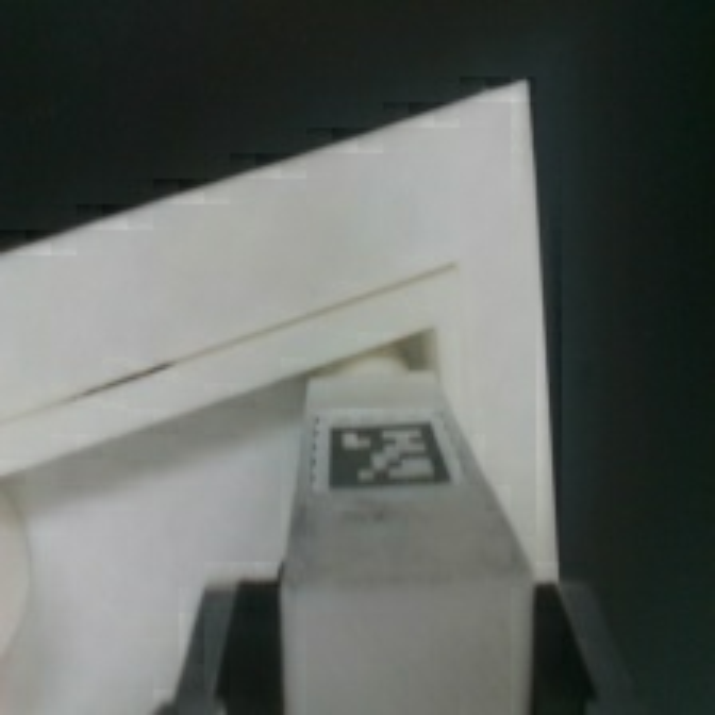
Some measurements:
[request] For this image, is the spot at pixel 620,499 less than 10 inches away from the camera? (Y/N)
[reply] Y
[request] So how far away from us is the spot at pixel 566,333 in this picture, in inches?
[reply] about 6.1 inches
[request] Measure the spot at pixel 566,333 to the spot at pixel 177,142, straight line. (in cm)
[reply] about 11.8 centimeters
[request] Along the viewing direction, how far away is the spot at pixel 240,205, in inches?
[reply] about 4.5 inches
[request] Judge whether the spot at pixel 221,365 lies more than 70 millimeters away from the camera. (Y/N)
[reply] Y
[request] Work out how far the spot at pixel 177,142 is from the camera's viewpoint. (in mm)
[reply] about 136 millimeters
